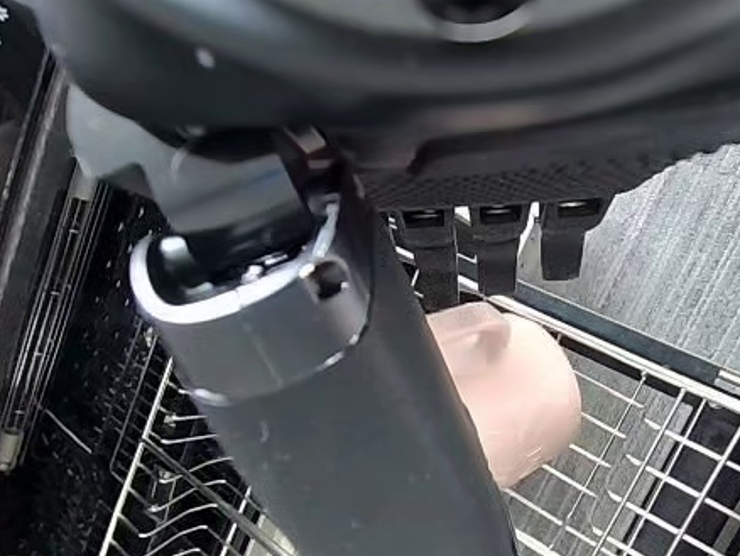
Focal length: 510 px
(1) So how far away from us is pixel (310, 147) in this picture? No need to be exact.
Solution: 0.05 metres.
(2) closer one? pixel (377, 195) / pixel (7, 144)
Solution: Pixel (377, 195).
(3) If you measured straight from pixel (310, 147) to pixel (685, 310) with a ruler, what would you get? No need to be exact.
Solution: 0.67 metres.
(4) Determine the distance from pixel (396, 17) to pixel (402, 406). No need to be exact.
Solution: 0.04 metres.
